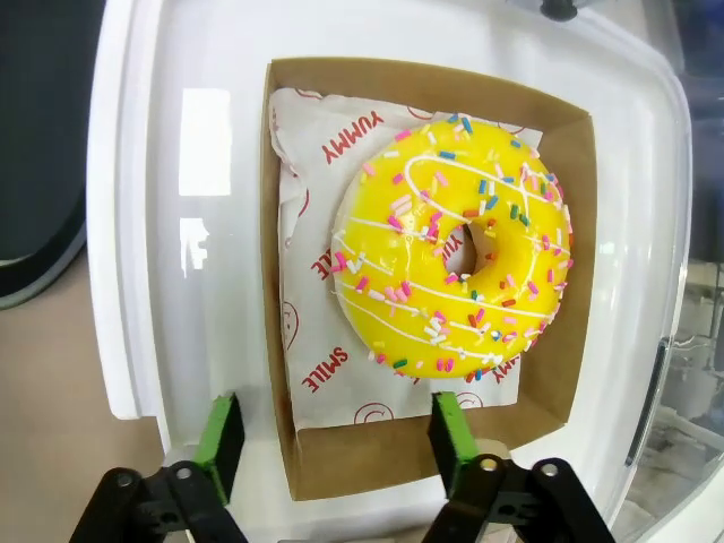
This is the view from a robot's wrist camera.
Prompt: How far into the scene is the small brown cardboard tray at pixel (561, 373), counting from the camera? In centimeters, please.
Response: 16.2

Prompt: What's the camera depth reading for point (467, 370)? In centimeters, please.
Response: 13.7

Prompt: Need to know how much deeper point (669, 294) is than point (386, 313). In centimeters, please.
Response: 8.8

